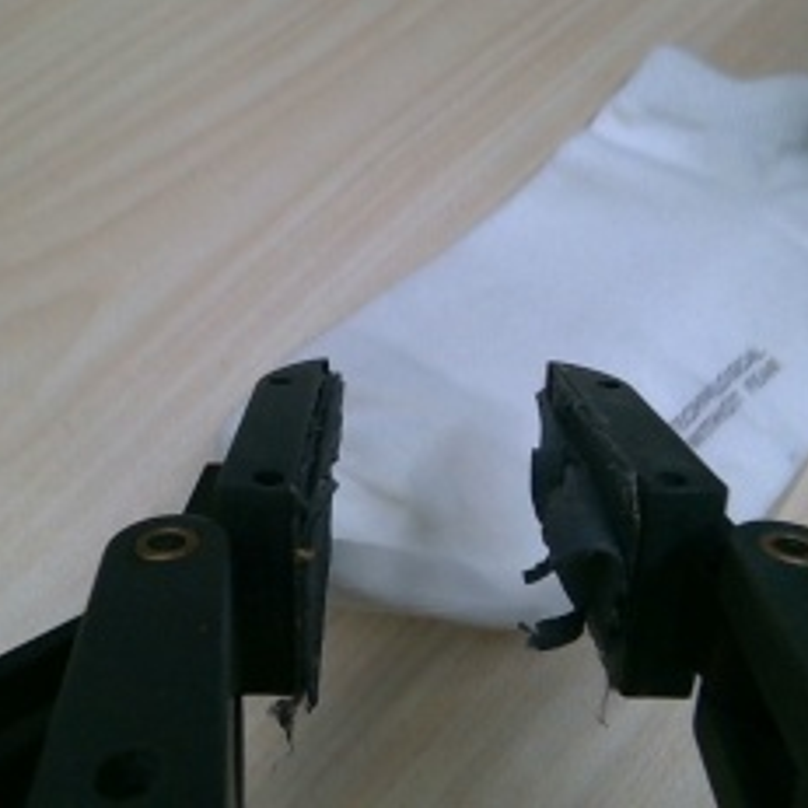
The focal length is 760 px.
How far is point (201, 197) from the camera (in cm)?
17.7
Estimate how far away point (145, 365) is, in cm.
15.7
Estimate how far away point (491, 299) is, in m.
0.17
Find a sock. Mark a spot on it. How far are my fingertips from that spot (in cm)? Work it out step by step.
Where the fingertips would meet: pixel (439, 439), depth ≈ 11.4 cm
Sock: pixel (683, 299), depth ≈ 16.2 cm
Forward = object depth - fingertip depth = 16.2 - 11.4 = 4.8 cm
Right of the fingertips ≈ 5.7 cm
Down from the fingertips ≈ -2.7 cm
Straight-line distance = sqrt(forward^2 + right^2 + down^2) = sqrt(4.8^2 + 5.7^2 + (-2.7)^2) = 7.9 cm
